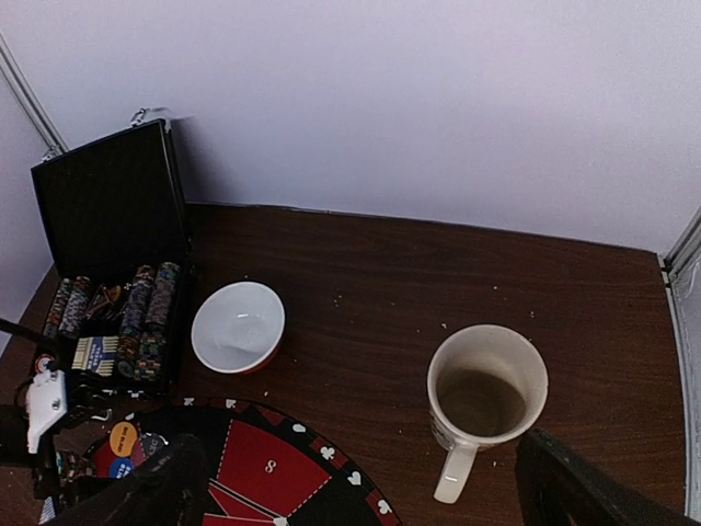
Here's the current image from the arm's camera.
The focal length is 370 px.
Forward distance along the approach axis, fingertips to the mug at pixel [449, 433]?
About 11.4 cm
which way to nudge the arm for the mug at pixel [449, 433], left or right
Right
